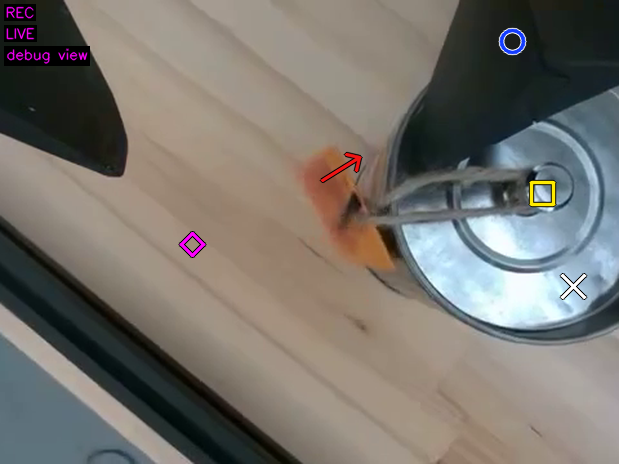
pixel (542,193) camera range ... 10 cm
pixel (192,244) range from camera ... 19 cm
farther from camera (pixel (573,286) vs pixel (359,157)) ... Pixel (359,157)
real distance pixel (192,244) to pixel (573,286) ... 15 cm
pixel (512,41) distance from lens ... 7 cm
